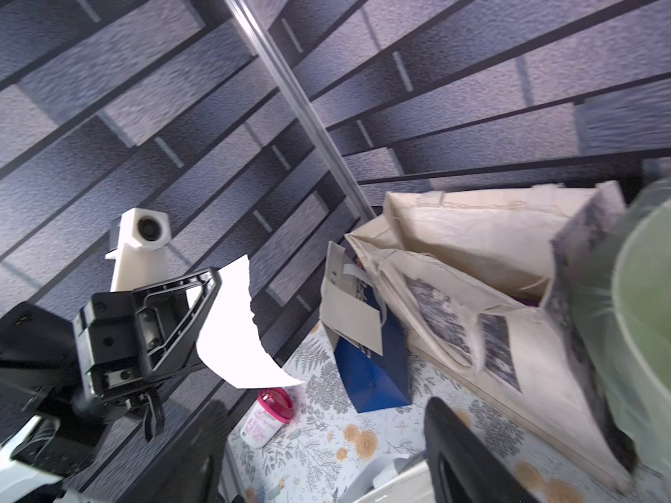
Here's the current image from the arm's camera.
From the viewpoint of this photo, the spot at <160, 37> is 585 mm away.
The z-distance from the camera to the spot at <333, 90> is 679 mm.
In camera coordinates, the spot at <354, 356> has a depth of 517 mm.
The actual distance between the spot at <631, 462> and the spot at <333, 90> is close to 755 mm.
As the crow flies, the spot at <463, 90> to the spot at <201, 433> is 573 mm.
